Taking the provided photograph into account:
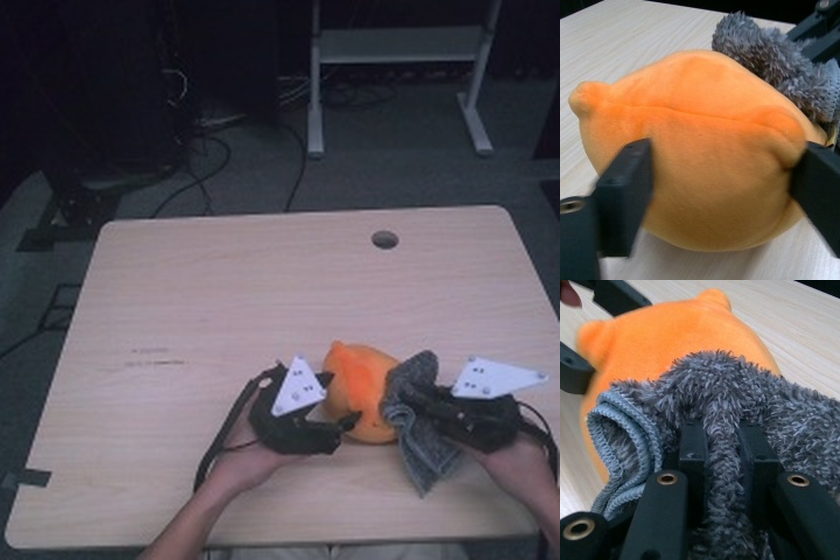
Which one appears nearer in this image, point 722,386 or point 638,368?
point 722,386

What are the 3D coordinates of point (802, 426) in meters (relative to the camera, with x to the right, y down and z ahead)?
(0.039, 0.002, 0.097)

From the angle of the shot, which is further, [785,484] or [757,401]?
[757,401]

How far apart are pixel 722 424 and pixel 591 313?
0.348 m

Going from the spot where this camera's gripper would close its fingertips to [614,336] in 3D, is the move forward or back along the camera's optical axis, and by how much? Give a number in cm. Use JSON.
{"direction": "forward", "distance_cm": 3.3}

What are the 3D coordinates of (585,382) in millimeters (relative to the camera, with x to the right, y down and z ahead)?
(-56, -18, 121)

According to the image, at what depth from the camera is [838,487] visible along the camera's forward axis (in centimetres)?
9.2

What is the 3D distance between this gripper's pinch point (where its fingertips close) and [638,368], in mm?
53

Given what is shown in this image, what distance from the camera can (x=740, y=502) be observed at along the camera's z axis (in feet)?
0.261

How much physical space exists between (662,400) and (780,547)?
0.201 ft

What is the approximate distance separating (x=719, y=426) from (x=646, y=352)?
0.212ft

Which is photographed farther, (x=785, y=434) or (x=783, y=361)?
(x=783, y=361)

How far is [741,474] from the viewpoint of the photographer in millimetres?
83

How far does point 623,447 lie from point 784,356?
0.891 ft

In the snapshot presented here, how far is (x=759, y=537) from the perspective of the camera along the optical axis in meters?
0.079

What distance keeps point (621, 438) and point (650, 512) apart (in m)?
0.045

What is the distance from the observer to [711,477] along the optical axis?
8.3 centimetres

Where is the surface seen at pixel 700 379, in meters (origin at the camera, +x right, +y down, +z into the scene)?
(0.000, -0.016, 0.101)

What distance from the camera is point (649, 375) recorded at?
0.131m

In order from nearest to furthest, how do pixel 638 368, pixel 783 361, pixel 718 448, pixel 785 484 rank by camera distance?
pixel 785 484, pixel 718 448, pixel 638 368, pixel 783 361

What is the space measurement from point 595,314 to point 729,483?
1.189 ft

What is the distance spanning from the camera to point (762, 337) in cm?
34.3

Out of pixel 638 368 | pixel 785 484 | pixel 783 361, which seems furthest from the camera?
pixel 783 361

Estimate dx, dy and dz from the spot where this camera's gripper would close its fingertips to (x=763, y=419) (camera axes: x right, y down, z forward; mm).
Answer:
(20, -7, -9)

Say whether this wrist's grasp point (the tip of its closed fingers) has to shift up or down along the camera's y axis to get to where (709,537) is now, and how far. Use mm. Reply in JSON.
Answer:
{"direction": "down", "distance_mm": 28}

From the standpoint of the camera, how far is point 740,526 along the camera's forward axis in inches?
3.04

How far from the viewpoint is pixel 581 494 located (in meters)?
0.173
